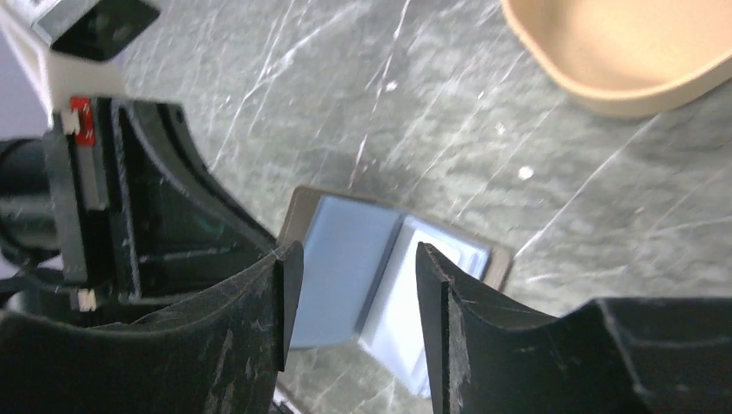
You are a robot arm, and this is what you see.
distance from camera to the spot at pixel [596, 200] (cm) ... 18
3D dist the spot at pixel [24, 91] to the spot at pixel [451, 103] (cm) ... 61
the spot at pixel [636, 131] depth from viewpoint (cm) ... 18
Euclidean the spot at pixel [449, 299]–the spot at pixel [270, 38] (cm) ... 34
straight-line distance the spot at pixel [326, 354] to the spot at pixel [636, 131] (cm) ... 25
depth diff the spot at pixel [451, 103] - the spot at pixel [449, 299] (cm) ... 15
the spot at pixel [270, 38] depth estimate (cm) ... 35
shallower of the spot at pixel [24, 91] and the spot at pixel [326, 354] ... spot at pixel [326, 354]
